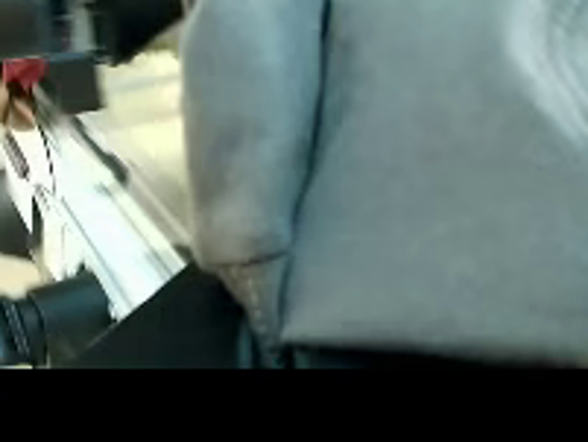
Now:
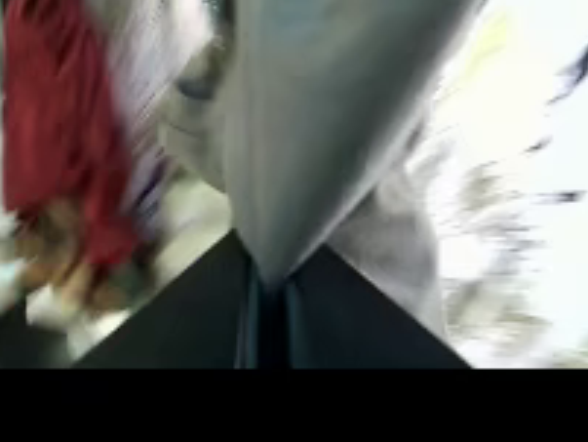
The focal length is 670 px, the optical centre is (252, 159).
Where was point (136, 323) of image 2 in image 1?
on the gripper
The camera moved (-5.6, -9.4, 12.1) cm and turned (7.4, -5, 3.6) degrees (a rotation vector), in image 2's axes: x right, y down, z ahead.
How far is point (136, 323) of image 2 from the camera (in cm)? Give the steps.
Match in image 1: it moves with the camera, so can't triangulate
Depth by eye ≈ 11.1 cm
